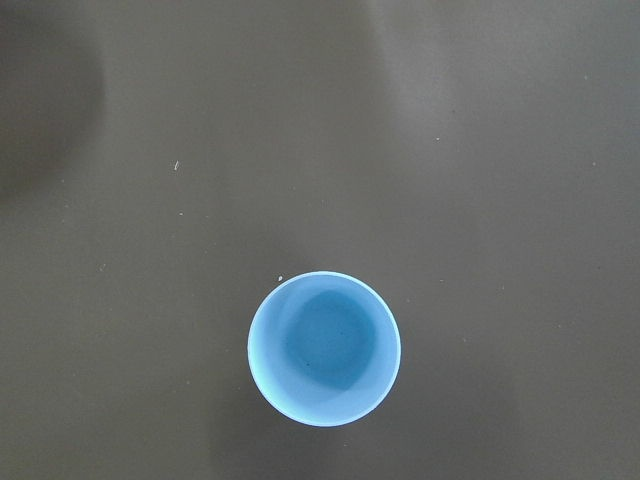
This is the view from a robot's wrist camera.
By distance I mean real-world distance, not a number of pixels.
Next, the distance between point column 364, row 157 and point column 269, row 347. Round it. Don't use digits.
fifteen centimetres
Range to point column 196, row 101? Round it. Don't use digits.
thirty-five centimetres
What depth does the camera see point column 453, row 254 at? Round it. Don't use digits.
thirty-two centimetres
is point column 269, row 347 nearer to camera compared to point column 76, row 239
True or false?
true
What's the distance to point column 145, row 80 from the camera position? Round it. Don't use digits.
thirty-five centimetres
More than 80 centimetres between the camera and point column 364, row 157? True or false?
false
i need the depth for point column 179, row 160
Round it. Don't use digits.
thirty-four centimetres
